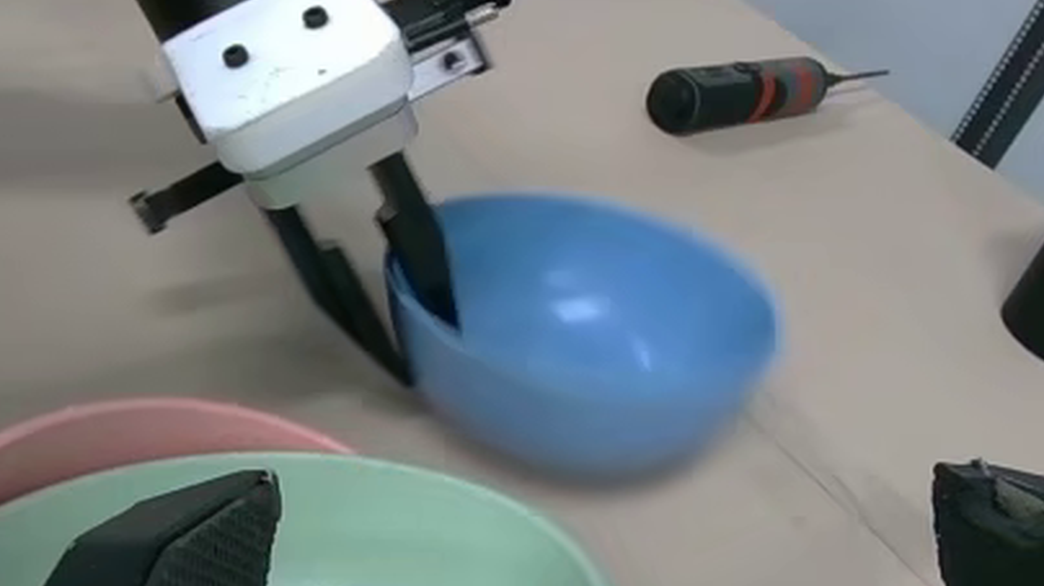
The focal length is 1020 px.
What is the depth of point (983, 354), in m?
0.504
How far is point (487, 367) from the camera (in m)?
0.307
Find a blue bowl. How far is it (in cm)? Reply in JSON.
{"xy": [616, 339], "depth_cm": 38.2}
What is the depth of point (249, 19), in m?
0.244
